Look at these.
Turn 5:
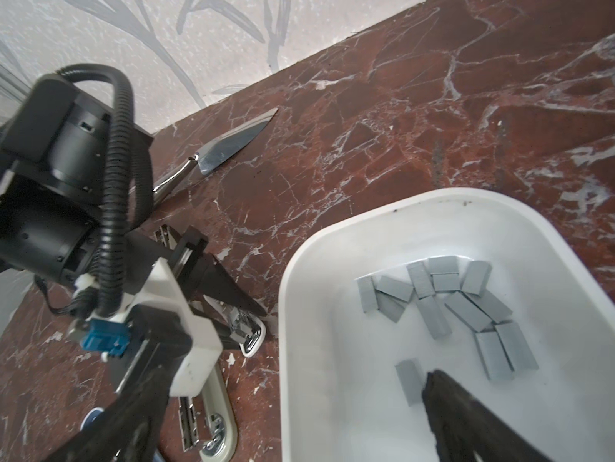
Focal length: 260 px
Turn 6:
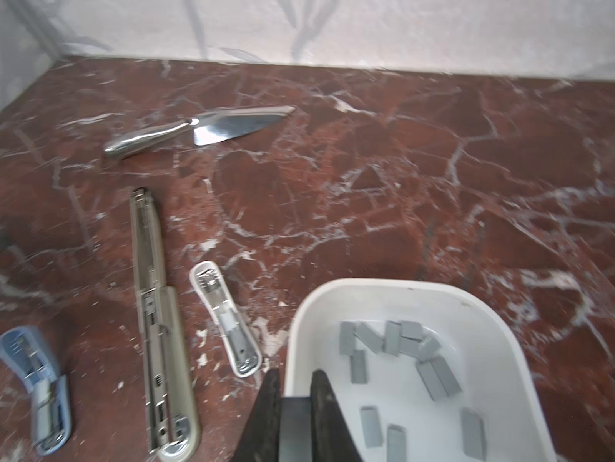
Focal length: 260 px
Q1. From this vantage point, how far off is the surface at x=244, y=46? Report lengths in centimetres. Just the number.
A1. 52.5

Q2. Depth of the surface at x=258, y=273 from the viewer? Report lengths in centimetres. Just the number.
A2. 29.6

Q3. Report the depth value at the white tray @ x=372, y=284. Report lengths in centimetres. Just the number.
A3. 21.7

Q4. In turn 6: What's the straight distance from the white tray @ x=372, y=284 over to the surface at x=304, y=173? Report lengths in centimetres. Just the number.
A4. 19.7

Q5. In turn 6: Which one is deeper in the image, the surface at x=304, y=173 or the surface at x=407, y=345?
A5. surface at x=304, y=173

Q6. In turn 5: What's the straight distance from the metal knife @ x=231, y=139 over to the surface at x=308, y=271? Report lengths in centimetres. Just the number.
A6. 31.0

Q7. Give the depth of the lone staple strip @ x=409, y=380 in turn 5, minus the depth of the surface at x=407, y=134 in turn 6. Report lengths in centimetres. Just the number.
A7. -20.7

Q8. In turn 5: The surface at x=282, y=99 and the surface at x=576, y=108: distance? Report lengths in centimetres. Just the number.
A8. 36.6

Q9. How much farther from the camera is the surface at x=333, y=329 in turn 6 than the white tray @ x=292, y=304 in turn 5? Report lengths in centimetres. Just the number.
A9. 7.0

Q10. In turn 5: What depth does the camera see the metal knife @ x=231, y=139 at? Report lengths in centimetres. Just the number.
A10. 43.0

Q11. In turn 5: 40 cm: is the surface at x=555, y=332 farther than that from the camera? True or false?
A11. False.

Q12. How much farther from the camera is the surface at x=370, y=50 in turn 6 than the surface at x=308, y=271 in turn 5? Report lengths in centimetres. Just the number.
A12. 28.0

